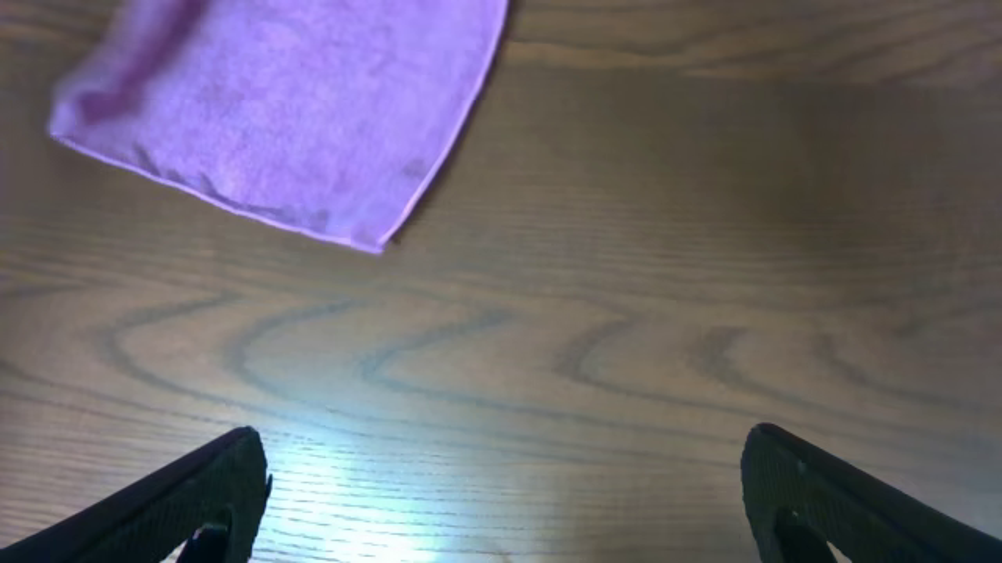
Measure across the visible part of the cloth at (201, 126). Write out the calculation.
Actual size ≈ 31.3 cm
Endpoints: (49, 126), (461, 126)
Size in the image = 461 − 49 = 412 px
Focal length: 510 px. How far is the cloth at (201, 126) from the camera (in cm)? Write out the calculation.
Distance = focal length × actual size / size in the image = 510 × 31.3 / 412 = 38.7 cm
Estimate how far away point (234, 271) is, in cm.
36.3
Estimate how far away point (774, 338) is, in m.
0.34
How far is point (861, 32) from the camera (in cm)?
36.2
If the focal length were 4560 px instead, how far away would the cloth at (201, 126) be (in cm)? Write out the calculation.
Distance = focal length × actual size / size in the image = 4560 × 31.3 / 412 = 346.4 cm
